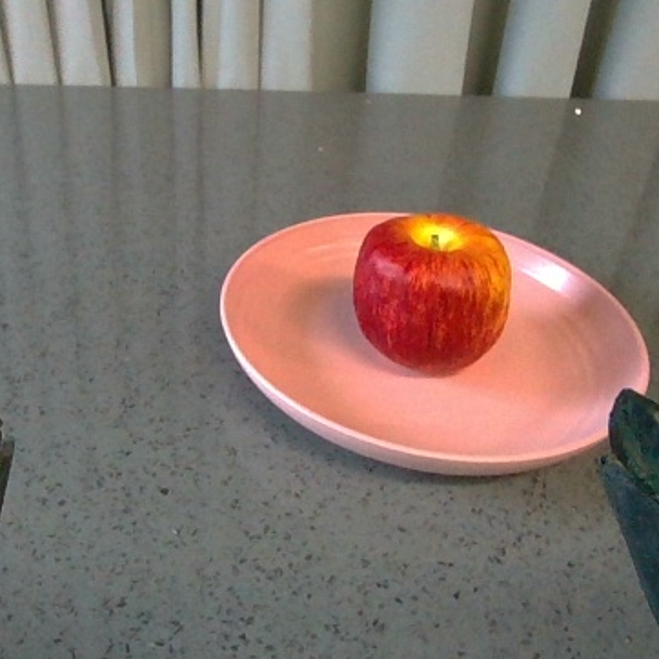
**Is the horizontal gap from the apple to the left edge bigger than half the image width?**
Yes

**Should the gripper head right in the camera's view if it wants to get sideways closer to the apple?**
Yes

